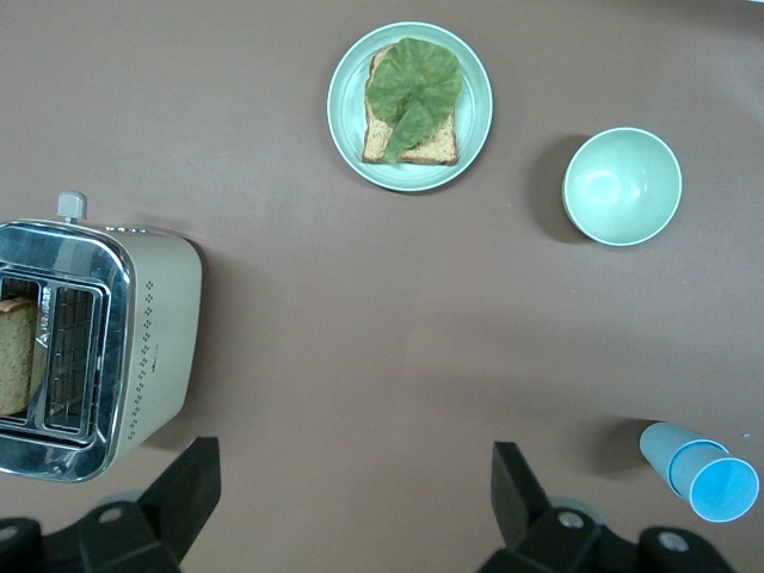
pointing at the toaster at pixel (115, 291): required horizontal and vertical move
(Unit: cm)
Answer:
left by 24.1 cm and up by 3.9 cm
In gripper-forward terms, how far away is the toaster from the tips in cm?
Answer:
about 26.6 cm
